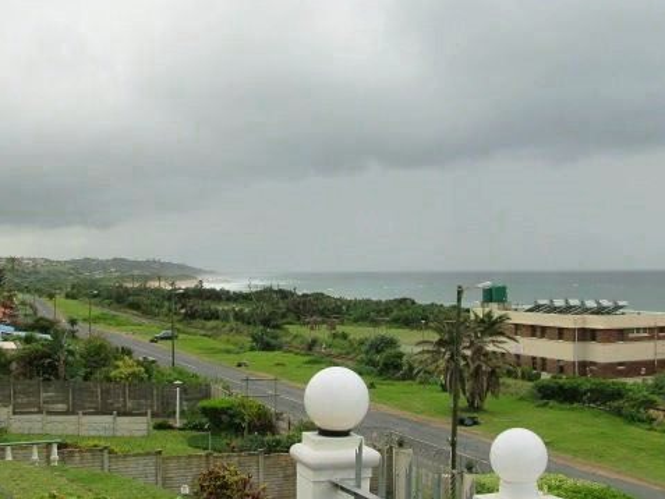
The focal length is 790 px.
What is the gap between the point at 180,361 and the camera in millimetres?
51548

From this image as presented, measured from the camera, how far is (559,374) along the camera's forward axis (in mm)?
48232

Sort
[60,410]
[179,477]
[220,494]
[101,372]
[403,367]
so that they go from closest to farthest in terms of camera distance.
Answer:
[220,494] → [179,477] → [60,410] → [101,372] → [403,367]

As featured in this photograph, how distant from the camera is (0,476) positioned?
1437 centimetres

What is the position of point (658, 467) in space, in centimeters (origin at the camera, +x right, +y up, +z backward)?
(1140, -765, -2769)

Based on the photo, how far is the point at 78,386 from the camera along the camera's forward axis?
28.9 m

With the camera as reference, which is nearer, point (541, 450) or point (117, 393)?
point (541, 450)

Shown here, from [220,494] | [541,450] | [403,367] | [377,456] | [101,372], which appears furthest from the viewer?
[403,367]

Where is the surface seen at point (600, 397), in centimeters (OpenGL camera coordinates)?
(1276, -711, -3780)

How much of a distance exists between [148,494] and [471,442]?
17056mm

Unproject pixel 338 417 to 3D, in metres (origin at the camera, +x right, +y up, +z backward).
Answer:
(0.02, -0.71, -3.32)

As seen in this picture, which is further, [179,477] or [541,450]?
[179,477]

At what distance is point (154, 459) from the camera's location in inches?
725

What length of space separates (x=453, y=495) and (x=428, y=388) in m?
27.7

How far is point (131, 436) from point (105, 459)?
26.5 feet

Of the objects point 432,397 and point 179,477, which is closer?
point 179,477

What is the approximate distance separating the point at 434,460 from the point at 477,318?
1487cm

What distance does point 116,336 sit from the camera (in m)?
66.6

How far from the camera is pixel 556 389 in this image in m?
39.8

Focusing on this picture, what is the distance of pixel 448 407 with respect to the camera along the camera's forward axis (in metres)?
38.3

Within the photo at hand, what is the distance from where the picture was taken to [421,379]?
152ft

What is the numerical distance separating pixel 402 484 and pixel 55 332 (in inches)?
1713

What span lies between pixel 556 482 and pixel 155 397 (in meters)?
17.6
